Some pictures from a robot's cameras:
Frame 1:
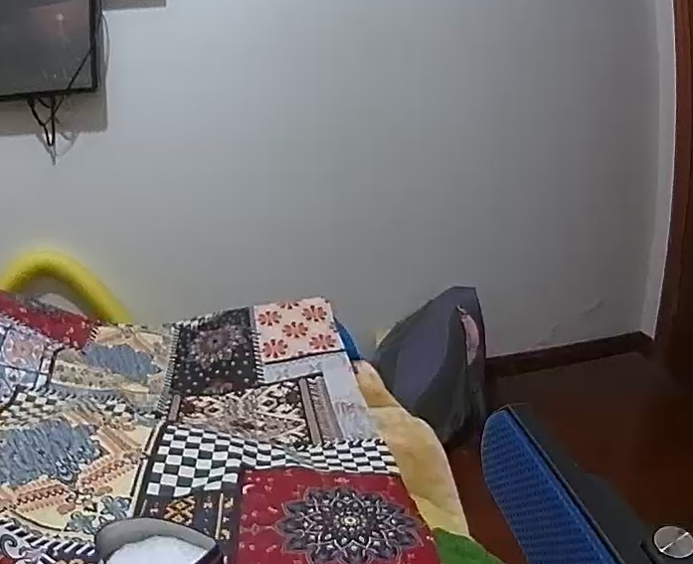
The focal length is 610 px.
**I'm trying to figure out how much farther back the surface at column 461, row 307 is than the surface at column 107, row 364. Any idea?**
0.77 m

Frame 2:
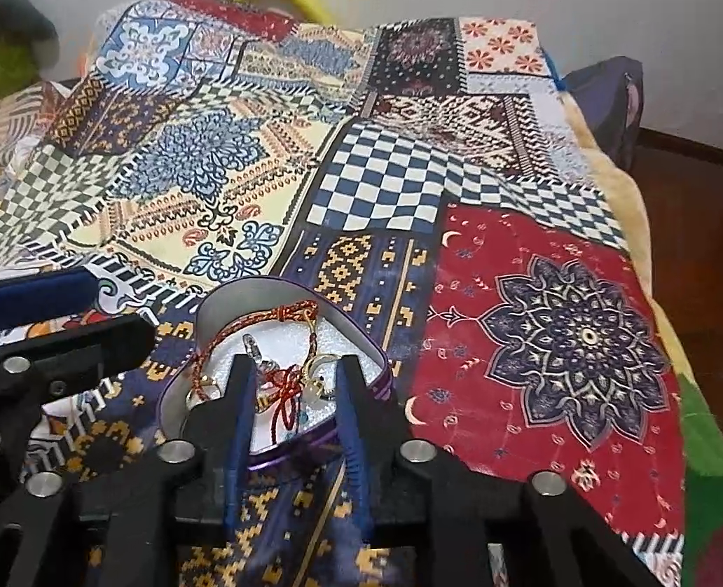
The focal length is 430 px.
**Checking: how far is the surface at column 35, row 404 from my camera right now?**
0.08 m

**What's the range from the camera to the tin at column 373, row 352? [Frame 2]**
0.18 m

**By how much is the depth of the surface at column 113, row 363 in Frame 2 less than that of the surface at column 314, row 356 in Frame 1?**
0.83 m

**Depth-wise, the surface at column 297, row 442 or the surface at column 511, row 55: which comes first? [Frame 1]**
The surface at column 297, row 442

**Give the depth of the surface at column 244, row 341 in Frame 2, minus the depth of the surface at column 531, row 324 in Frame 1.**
-1.86 m

